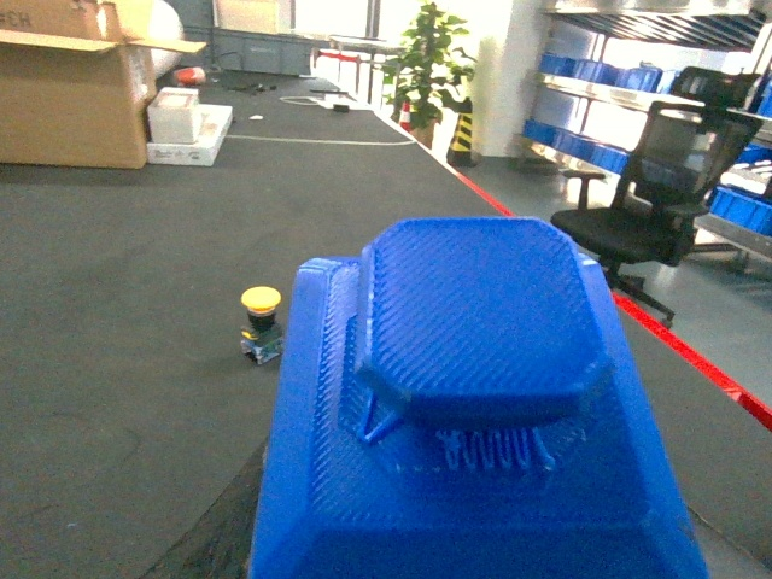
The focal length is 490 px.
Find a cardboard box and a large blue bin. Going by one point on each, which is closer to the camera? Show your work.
Cardboard box: pixel (199, 153), depth ≈ 112.1 cm
Large blue bin: pixel (465, 431), depth ≈ 6.2 cm
Depths: 6.2 < 112.1
Answer: large blue bin
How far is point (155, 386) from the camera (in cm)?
48.3
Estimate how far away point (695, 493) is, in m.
0.441
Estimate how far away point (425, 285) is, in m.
0.067
